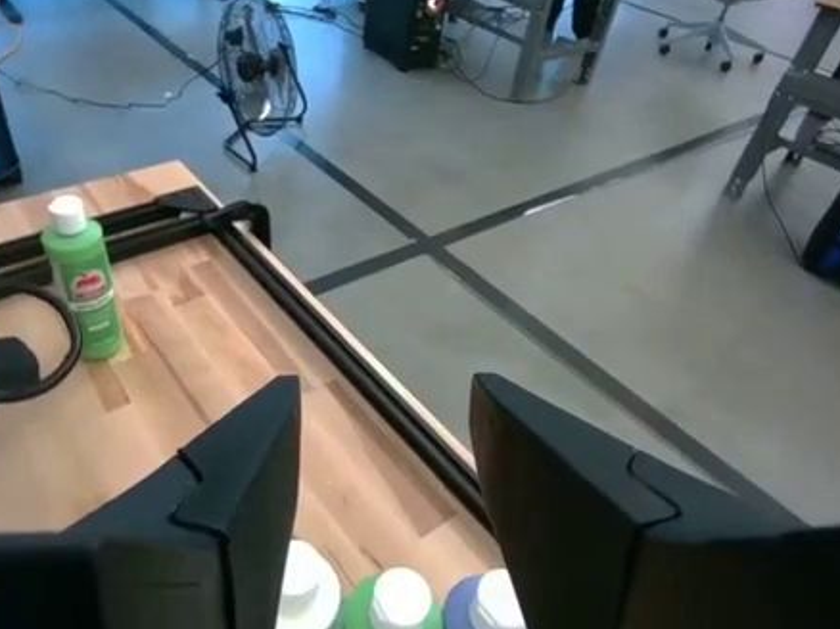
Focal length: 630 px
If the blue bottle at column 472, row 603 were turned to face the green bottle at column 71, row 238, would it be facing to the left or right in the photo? left
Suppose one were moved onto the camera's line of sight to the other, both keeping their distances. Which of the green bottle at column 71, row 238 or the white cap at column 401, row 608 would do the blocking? the white cap
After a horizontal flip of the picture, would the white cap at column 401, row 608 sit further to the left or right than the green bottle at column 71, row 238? left
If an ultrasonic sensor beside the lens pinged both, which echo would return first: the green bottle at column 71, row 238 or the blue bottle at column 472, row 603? the blue bottle
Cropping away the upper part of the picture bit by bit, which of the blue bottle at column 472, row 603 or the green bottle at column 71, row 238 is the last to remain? the blue bottle
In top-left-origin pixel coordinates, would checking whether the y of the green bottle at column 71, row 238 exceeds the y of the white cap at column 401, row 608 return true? no
